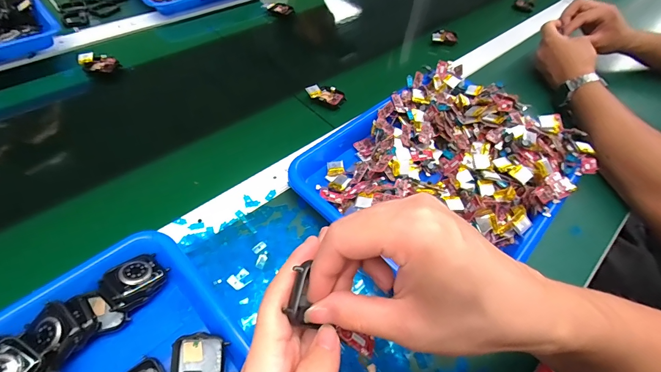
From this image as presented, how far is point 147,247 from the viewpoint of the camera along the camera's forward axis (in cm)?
31.0

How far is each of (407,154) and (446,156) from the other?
0.06m

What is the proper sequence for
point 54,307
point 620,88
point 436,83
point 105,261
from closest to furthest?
point 54,307 → point 105,261 → point 436,83 → point 620,88

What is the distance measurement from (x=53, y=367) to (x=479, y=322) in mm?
299

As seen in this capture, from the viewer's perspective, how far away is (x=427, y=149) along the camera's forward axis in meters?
0.42

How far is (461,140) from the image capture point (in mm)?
418

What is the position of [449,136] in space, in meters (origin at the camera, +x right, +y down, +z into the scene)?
(0.153, -0.063, 0.424)

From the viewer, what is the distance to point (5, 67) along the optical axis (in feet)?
1.57

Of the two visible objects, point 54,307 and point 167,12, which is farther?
point 167,12

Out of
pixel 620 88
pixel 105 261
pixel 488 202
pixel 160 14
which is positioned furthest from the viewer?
pixel 620 88

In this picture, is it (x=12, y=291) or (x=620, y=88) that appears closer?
(x=12, y=291)

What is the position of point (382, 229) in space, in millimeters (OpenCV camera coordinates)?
(25, 21, 160)

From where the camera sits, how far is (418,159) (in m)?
0.42

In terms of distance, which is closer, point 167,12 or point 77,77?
point 77,77

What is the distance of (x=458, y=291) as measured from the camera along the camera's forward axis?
0.15m

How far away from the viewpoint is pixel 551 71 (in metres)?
0.54

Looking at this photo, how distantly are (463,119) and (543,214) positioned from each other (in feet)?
0.51

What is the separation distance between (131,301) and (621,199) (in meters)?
0.58

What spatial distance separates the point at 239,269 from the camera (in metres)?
0.33

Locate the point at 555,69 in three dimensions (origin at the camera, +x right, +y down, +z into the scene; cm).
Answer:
(36.6, -19.0, 53.5)

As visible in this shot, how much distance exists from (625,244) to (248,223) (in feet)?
2.19

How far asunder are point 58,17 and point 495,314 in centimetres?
75.8

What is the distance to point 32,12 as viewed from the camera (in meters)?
0.52
